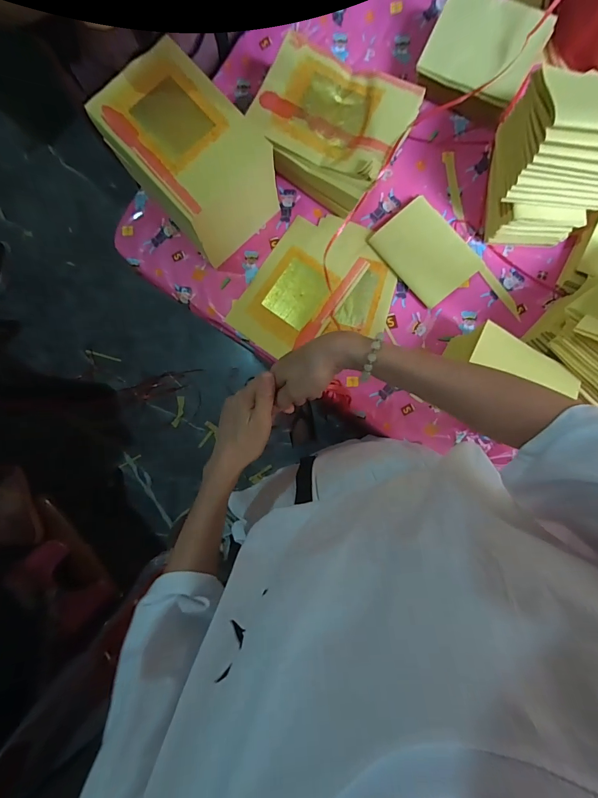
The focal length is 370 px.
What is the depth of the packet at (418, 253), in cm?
63.0
